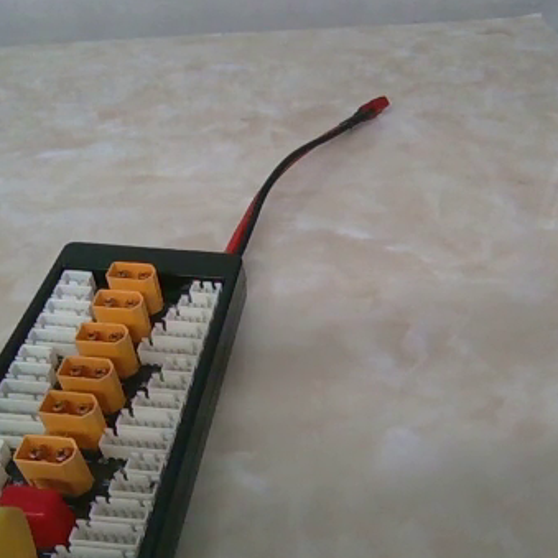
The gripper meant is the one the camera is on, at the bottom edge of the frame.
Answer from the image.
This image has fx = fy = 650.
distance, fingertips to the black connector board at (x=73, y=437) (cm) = 11.8
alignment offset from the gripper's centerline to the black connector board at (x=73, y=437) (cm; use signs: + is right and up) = [-7.9, -4.2]
